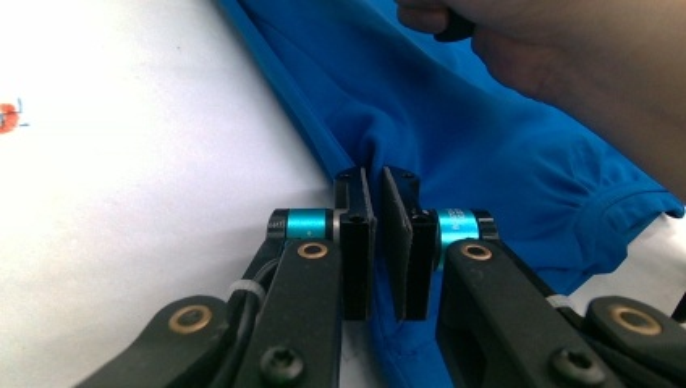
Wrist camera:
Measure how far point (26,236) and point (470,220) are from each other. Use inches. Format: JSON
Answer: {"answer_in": 4}
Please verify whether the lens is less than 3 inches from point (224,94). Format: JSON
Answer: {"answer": false}
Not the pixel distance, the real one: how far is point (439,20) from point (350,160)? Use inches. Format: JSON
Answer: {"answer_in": 3}
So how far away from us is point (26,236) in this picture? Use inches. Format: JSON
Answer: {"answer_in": 3}
